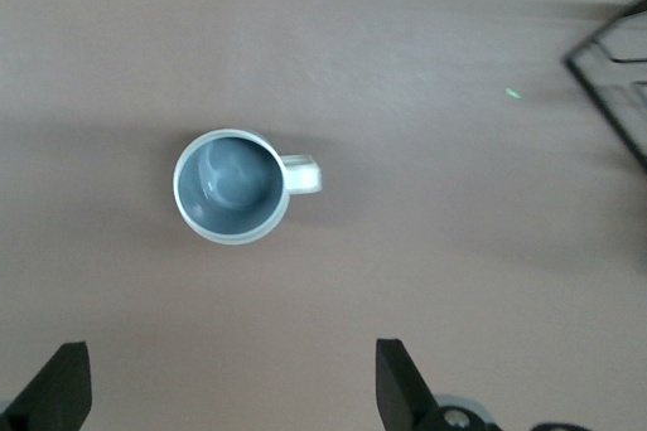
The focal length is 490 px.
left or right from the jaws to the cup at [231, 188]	Left
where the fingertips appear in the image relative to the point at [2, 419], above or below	Above
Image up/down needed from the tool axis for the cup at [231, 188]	Up
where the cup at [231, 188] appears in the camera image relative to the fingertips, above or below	Above
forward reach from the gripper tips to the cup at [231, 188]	27.7 cm
